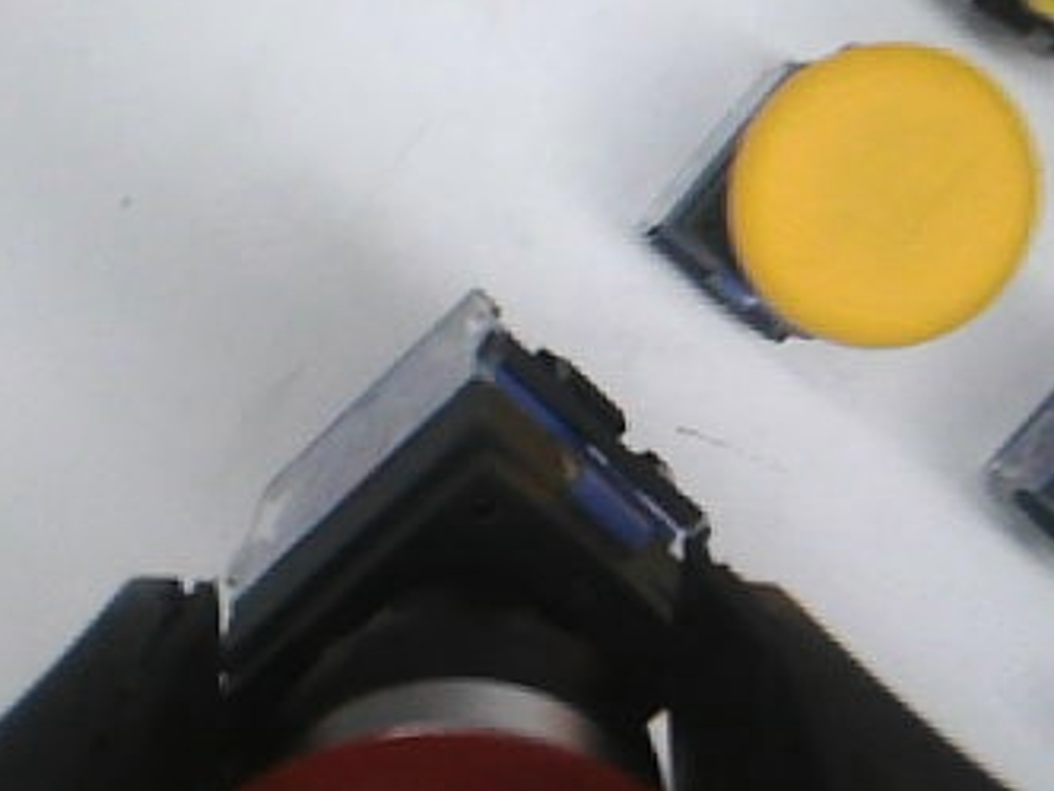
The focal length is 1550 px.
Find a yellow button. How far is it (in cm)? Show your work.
Position in the image: (884, 173)
Endpoints: (728, 195), (1036, 195)
Size in pixels = 1036 - 728 = 308 px
Real size ≈ 3.8 cm
Depth = focal length * real size / size in pixels = 1550 * 3.8 / 308 = 19.1 cm
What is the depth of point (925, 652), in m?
0.28
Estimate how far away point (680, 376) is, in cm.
27.3
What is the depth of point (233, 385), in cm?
27.2
